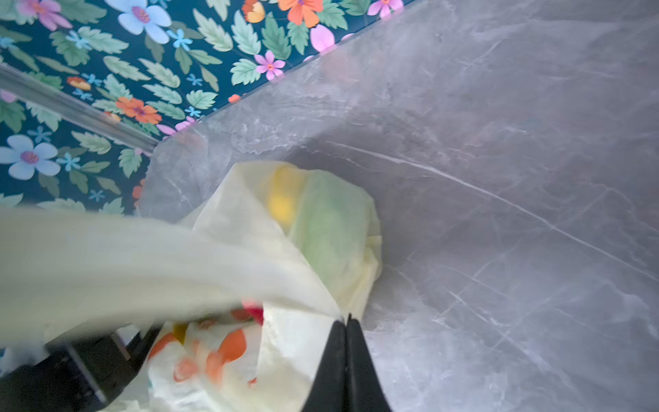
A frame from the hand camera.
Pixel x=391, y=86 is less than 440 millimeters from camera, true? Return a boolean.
True
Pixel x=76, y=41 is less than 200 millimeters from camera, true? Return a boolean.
False
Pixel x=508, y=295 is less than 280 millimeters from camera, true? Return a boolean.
True
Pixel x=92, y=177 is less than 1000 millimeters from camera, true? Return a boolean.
True
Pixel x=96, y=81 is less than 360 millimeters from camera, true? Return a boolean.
False
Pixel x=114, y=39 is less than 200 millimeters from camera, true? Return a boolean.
False
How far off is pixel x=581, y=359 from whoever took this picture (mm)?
165 millimeters
